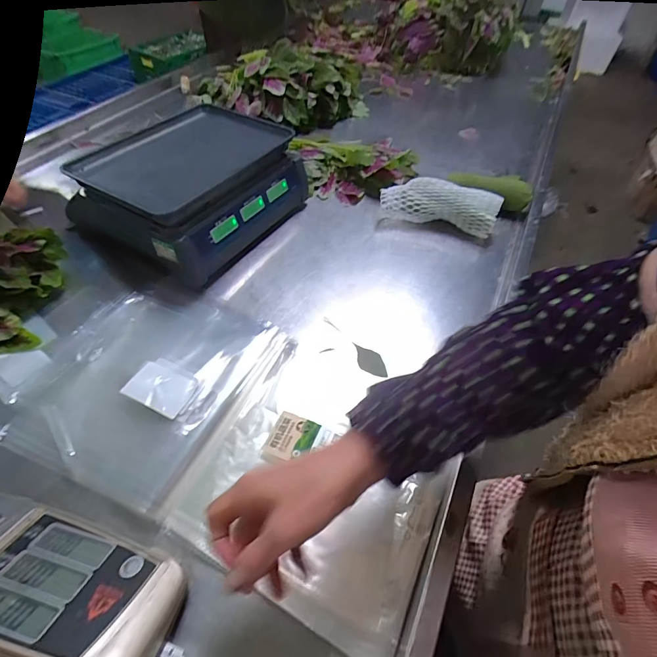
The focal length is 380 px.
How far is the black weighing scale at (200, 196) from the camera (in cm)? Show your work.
Edges: (78, 228), (294, 132)
True span ~ 44.1 cm
Span in pixels = sqrt((294 - 78)**2 + (228 - 132)**2) = 236 px
Distance from the camera = focal length * true span / span in pixels = 380 * 44.1 / 236 = 71.0 cm
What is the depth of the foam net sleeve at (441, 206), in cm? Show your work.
Edges: (380, 191), (497, 217)
True span ~ 23.8 cm
Span in pixels = sqrt((497 - 380)**2 + (217 - 191)**2) = 120 px
Distance from the camera = focal length * true span / span in pixels = 380 * 23.8 / 120 = 75.4 cm
